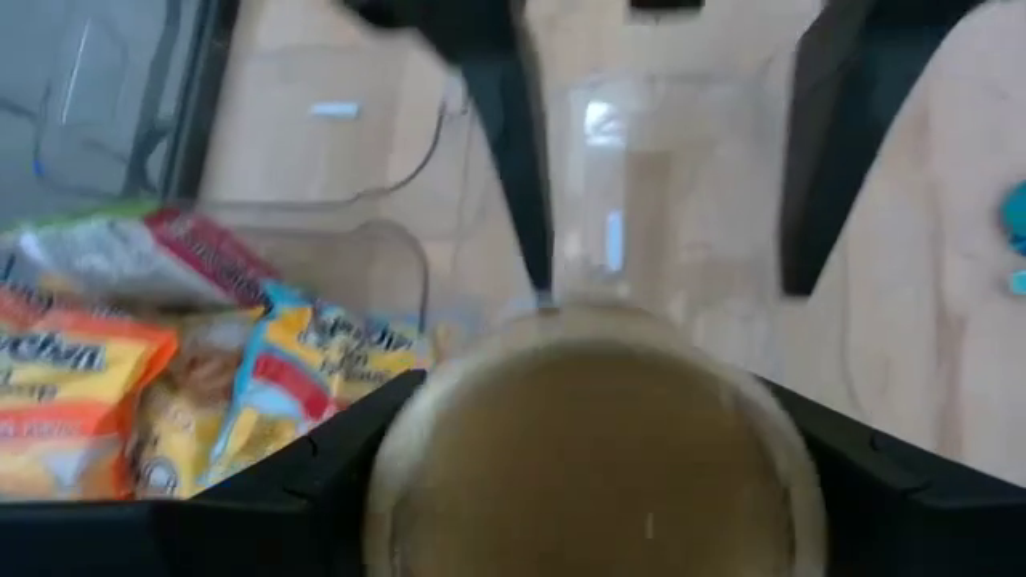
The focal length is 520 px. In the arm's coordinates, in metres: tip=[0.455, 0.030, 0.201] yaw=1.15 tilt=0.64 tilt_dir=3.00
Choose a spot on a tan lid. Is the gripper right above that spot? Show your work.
Tan lid: at (593, 433)
Going straight down, the gripper lands at: (565, 384)
Offset right in the image ≈ 0.009 m
Offset up in the image ≈ -0.010 m
Image right, in the arm's axes = (cos(yaw), sin(yaw)) = (cos(1.15), sin(1.15)) = (0.408, 0.913)
Image up, in the arm's axes = (-sin(yaw), cos(yaw)) = (-0.913, 0.408)
Move = offset right * image right + offset up * image up = 0.009 * (0.408, 0.913) + (-0.010) * (-0.913, 0.408) = (0.013, 0.004) m
Goal = tip + move = (0.455, 0.030) + (0.013, 0.004) = (0.468, 0.034) m
Distance to move = sqrt(0.013^2 + 0.004^2) = 0.014 m
Lined up (within 0.02 m)? 0.014 < 0.02, so yes
